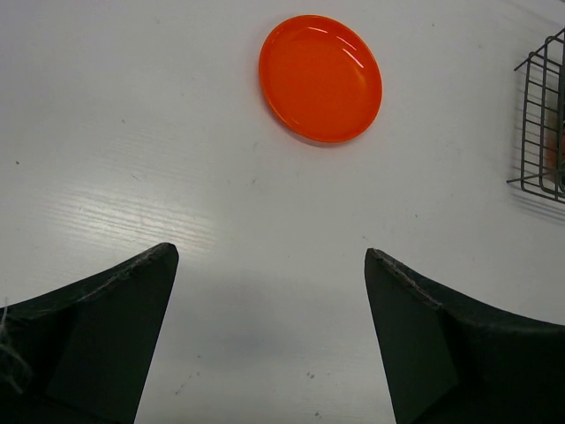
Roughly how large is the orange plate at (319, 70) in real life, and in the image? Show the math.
Real size ≈ 15.0 cm
Edge pixels: (290, 18), (350, 138)
Apparent size = √((350 - 290)² + (138 - 18)²) = 134 px
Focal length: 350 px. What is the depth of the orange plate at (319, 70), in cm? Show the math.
Distance = focal length · real size / apparent size = 350 · 15.0 / 134 = 39.2 cm
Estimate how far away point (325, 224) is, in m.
0.39
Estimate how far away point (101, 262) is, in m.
0.32
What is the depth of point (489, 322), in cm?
6.9
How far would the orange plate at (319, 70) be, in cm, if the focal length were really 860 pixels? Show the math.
Distance = focal length · real size / apparent size = 860 · 15.0 / 134 = 96.3 cm
